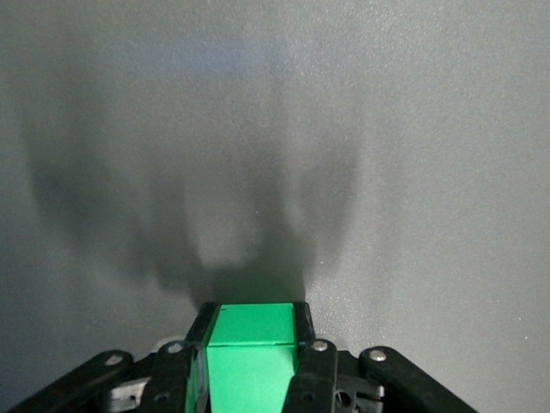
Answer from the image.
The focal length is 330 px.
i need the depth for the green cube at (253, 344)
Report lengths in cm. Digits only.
12.5
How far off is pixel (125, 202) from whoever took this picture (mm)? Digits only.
145
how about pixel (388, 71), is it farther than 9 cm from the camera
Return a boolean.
true
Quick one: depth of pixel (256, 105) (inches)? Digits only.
5.3
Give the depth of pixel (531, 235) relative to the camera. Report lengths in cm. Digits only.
15.3
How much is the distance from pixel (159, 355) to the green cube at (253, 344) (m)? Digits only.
0.034
